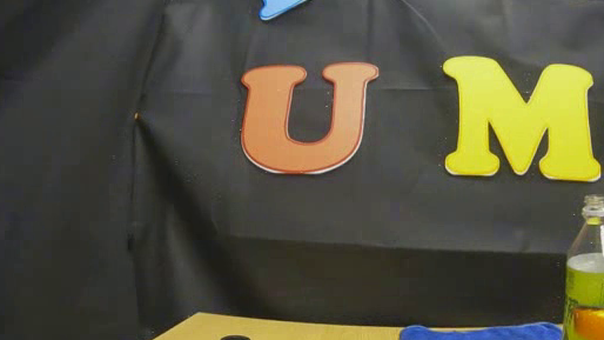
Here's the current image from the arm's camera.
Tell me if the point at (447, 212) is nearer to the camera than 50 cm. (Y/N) N
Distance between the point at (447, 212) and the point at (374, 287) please 22.0 cm
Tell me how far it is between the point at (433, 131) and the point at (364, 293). 39.6 cm
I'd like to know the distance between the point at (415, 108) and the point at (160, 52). 68.3 cm
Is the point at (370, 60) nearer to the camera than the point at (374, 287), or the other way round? the point at (374, 287)
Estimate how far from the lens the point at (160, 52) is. 93.6 cm
